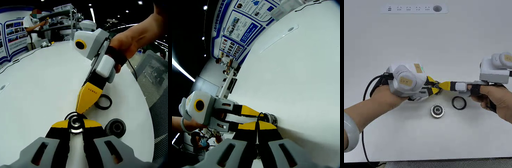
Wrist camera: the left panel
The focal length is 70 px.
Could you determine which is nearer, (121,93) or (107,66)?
(107,66)

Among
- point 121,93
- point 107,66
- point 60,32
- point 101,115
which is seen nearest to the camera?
point 107,66

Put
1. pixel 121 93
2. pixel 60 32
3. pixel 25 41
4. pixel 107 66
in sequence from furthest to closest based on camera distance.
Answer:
pixel 60 32 > pixel 25 41 > pixel 121 93 > pixel 107 66

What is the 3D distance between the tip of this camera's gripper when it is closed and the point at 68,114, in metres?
0.025

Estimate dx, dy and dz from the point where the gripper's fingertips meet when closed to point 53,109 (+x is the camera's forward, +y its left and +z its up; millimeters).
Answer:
(40, 59, 3)

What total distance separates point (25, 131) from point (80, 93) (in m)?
0.146

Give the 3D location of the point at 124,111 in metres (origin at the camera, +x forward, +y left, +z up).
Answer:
(0.154, -0.101, -0.065)

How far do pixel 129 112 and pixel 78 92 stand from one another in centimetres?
14.8

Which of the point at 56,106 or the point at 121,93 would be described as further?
the point at 121,93

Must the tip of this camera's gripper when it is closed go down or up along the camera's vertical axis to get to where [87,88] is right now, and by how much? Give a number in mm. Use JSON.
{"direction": "up", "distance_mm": 54}

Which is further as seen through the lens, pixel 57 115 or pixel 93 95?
pixel 57 115

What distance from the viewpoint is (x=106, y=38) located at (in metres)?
0.126

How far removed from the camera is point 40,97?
0.590ft

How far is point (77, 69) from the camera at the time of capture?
0.302 m

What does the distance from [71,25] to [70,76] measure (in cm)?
207.7

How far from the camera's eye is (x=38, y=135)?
3.87 inches

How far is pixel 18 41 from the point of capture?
4.059 ft

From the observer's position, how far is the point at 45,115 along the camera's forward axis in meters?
0.139

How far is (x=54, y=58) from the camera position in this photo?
42.4 cm

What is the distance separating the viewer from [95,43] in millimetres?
130

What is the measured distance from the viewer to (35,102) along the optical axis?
0.164m

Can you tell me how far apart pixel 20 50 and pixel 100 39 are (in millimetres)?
2443

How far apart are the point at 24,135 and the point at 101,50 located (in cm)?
23.6

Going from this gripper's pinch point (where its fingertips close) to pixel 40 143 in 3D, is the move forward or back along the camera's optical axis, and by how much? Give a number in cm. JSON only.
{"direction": "back", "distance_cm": 7.4}

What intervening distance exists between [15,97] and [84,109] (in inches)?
9.21

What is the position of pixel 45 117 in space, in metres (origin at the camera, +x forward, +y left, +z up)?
(0.136, 0.082, -0.073)

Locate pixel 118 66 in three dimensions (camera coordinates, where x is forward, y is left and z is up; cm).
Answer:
(16.1, -8.3, 4.2)
